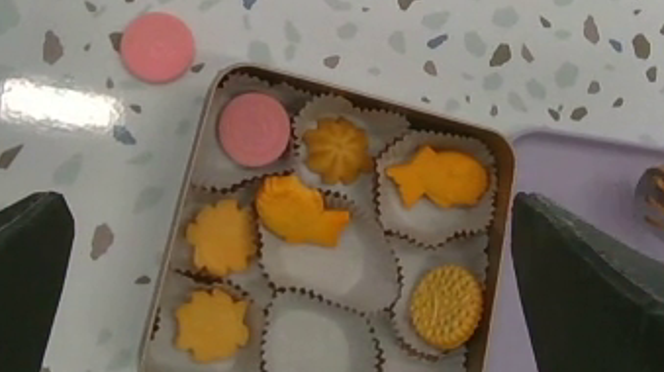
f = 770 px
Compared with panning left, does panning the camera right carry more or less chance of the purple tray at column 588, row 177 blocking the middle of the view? more
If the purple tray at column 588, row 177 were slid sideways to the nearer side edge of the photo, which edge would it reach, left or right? right
